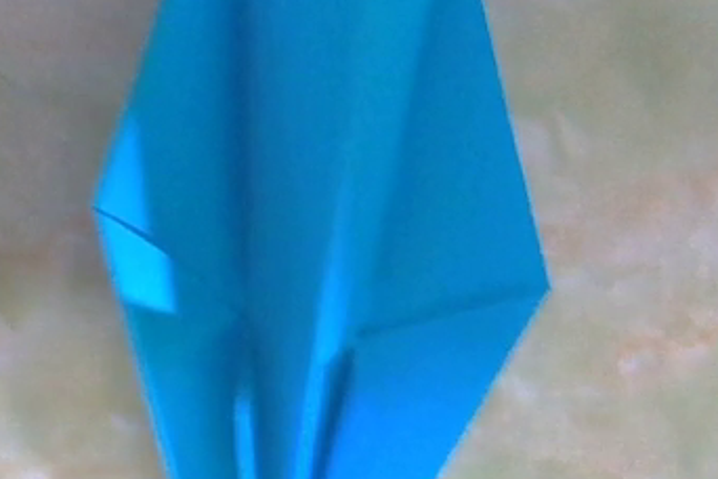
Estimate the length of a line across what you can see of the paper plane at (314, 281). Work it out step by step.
Real size ≈ 9.5 cm
Endpoints: (129, 325), (536, 230)
Apparent size = sqrt((536 - 129)^2 + (325 - 230)^2) = 418 px
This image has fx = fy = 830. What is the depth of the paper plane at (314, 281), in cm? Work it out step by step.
Depth = focal length * real size / apparent size = 830 * 9.5 / 418 = 18.9 cm
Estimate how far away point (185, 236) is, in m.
0.18
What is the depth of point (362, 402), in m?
0.19
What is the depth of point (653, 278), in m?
0.23
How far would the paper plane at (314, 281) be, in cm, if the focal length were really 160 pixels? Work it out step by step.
Depth = focal length * real size / apparent size = 160 * 9.5 / 418 = 3.6 cm
